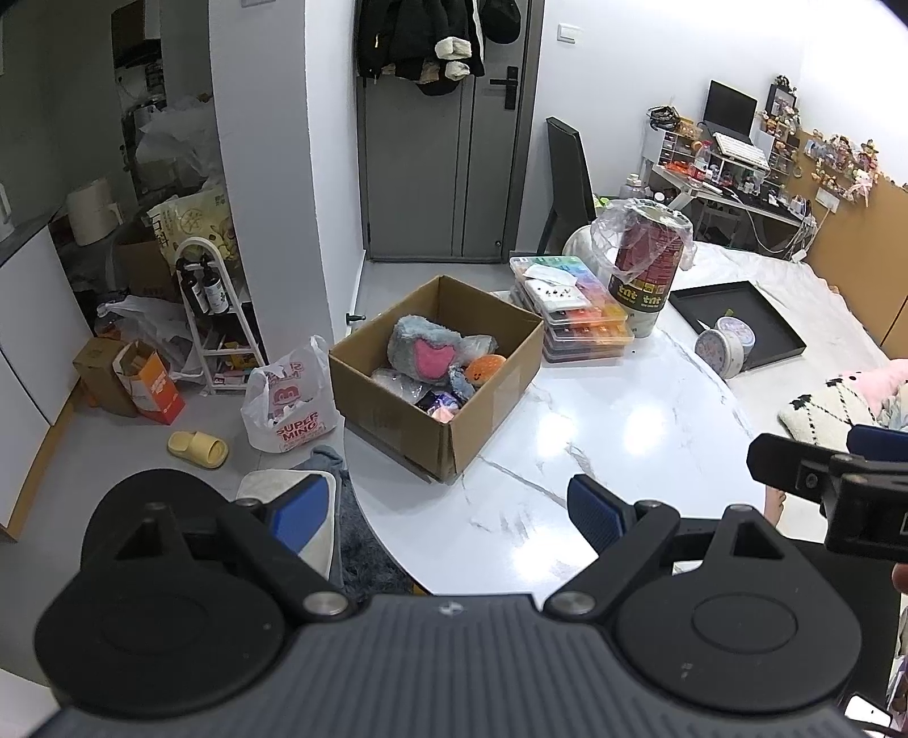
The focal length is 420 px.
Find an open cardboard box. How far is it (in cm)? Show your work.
Position in the image: (483, 420)
Edge pixels: (368, 320), (506, 417)
Span in the image = √((506 - 368)² + (417 - 320)²) = 169 px
Physical span ≈ 18.6 cm
Distance = focal length · physical span / span in the image = 420 · 18.6 / 169 = 46.2 cm
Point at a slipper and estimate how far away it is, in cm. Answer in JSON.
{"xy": [199, 449], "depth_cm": 115.2}
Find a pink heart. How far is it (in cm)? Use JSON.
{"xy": [426, 349], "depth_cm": 45.6}
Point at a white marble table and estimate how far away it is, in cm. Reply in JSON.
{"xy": [613, 432], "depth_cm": 49.0}
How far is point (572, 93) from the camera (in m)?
1.54
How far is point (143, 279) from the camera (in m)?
1.35
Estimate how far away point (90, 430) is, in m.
1.20
